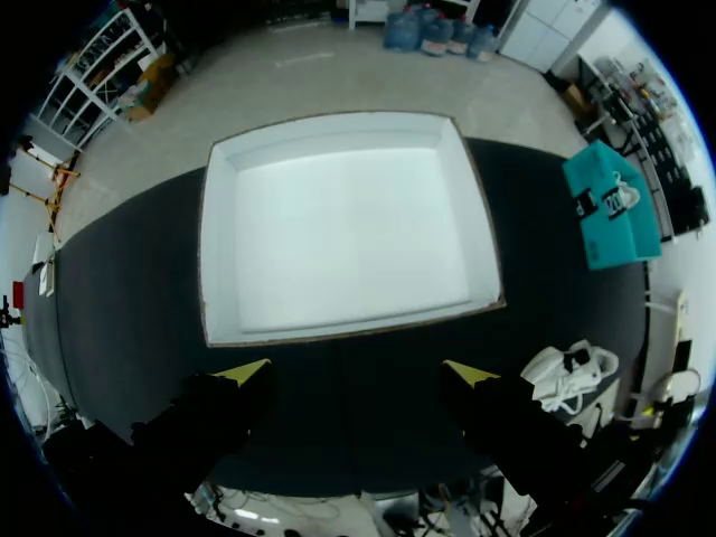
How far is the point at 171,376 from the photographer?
324mm

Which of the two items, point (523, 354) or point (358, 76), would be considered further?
point (358, 76)

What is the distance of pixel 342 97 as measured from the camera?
478mm

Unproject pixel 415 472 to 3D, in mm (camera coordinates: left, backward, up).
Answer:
(-108, -323, -377)

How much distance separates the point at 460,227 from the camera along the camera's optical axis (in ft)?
1.17

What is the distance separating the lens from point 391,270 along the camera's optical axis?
359 mm

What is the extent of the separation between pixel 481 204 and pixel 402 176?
0.15 metres

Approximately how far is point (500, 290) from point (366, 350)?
8.30 inches

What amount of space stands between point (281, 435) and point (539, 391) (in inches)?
18.01

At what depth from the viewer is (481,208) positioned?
0.915 feet

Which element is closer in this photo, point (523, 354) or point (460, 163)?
point (460, 163)

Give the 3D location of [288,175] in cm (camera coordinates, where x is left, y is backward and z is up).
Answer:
(12.1, -36.7, 17.1)

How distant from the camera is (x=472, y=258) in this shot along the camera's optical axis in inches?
12.96

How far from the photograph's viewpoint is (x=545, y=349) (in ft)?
1.12

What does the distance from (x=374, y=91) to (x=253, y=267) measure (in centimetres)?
51.9

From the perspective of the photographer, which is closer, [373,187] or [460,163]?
[460,163]

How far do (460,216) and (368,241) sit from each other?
0.508ft

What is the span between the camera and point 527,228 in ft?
1.23

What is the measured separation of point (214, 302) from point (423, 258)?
0.31 metres

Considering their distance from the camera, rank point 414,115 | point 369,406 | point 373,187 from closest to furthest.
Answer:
point 414,115
point 369,406
point 373,187

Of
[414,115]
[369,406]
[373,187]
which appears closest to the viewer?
[414,115]

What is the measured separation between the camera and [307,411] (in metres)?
0.33

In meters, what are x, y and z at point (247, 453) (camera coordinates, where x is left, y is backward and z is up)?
(0.212, -0.317, -0.341)
